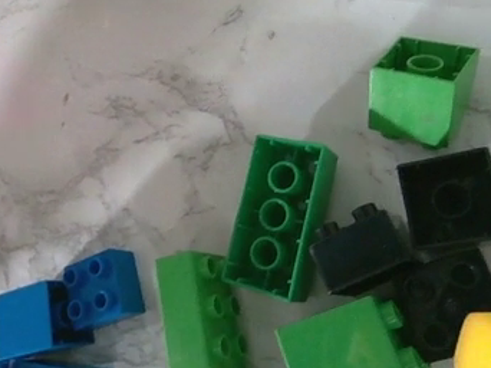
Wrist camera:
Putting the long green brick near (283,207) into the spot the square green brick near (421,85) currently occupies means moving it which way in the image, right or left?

right

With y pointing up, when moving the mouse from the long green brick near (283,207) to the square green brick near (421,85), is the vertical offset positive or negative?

positive

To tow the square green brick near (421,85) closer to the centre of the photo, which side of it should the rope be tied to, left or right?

left

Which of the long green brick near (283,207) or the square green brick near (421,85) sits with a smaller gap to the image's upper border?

the square green brick

